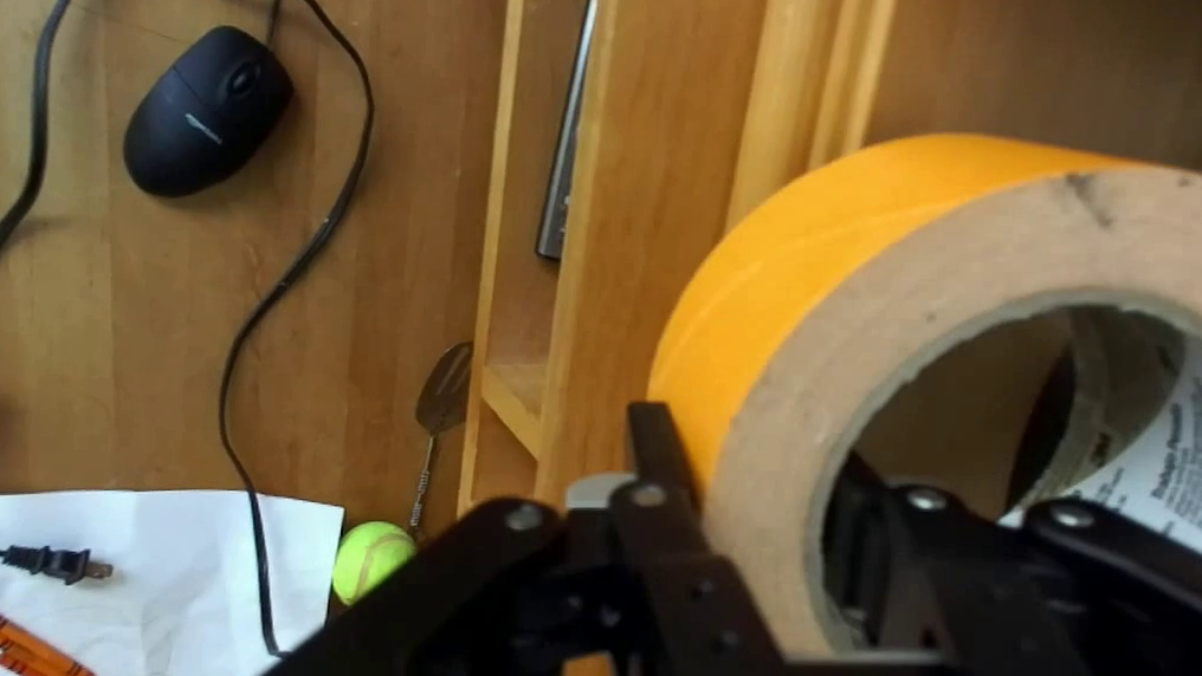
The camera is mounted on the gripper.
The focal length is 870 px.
1. Put a dot at the midpoint of the tape and the black mouse: is the tape to the dot's right or left?
right
2. If the wrist camera were aimed at the tape, which way should it pan to aim at the black mouse, right or left?
left
3. Taking image rows numbered from the top, is the row of the black mouse minus the row of the tape negative or positive?
negative
4. If depth keying removed only the more distant of the tape and the black mouse, would the black mouse stay in the picture?
no
5. Moving straight at a fixed speed, which of the black mouse or the tape would take the camera more seconds to touch?
the black mouse
